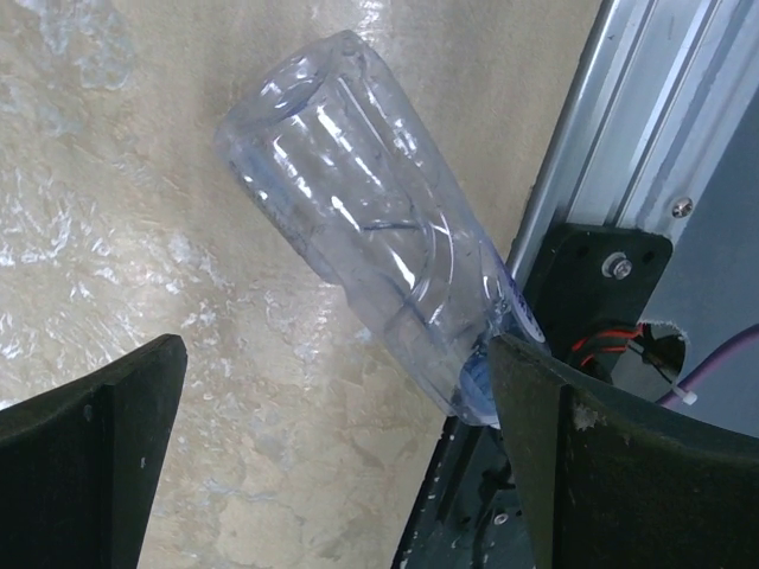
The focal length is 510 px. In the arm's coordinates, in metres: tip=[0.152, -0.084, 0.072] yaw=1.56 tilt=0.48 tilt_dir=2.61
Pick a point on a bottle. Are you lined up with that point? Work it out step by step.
Bottle: at (323, 142)
Spot straight below the gripper: (296, 257)
Error right in the picture ≈ 0.009 m
Error up in the picture ≈ 0.046 m
Picture right, in the arm's axes = (cos(yaw), sin(yaw)) = (cos(1.56), sin(1.56)) = (0.011, 1.000)
Picture up, in the arm's axes = (-sin(yaw), cos(yaw)) = (-1.000, 0.011)
Move = error right * picture right + error up * picture up = 0.009 * (0.011, 1.000) + 0.046 * (-1.000, 0.011) = (-0.046, 0.010) m
Target = tip + move = (0.152, -0.084) + (-0.046, 0.010) = (0.106, -0.074) m
Length of the move = sqrt((-0.046)^2 + 0.010^2) = 0.047 m
Lined up (within 0.02 m)? 0.047 >= 0.02, so no
